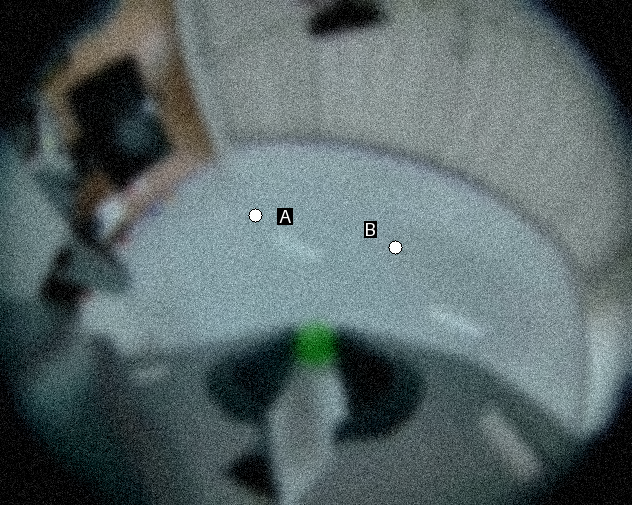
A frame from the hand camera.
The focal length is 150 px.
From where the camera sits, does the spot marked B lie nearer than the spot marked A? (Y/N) Y.
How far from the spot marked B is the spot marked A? 19.7 cm or so.
